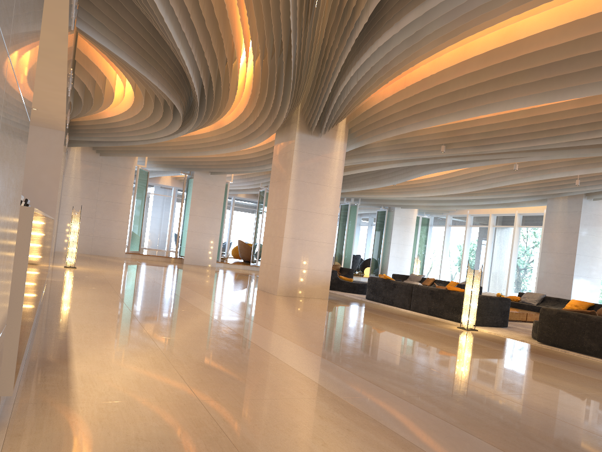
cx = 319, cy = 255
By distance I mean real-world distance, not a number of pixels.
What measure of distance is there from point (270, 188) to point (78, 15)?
611 cm

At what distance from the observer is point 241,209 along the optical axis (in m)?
28.6

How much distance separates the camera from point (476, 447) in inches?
117

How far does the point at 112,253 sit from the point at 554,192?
14836mm

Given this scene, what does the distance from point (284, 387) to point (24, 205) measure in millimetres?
5639

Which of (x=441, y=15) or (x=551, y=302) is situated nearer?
(x=441, y=15)

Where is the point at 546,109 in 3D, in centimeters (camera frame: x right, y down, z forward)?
(389, -251, 893)

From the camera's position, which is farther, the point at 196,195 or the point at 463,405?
the point at 196,195

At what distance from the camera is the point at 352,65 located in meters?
7.19

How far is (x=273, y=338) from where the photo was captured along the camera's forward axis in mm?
5778

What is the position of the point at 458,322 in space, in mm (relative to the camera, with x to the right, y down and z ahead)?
(2635, 1244, 9827)

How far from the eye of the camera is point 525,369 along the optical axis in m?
5.75

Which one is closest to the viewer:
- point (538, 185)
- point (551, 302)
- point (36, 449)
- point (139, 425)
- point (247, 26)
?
point (36, 449)

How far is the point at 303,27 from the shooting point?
255 inches

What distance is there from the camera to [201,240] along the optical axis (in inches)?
786

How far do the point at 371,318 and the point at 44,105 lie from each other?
19.5 feet

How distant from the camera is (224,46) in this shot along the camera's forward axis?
25.2 ft

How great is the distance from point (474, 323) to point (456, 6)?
5.41m

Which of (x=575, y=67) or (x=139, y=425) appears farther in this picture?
(x=575, y=67)

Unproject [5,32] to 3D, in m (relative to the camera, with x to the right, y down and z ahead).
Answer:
(-0.56, -0.40, 0.93)

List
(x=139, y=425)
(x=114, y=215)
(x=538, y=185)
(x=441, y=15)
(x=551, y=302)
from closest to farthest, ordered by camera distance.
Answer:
(x=139, y=425), (x=441, y=15), (x=551, y=302), (x=538, y=185), (x=114, y=215)

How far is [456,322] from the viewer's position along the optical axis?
9897 mm

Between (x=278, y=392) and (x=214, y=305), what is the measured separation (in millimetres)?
4723
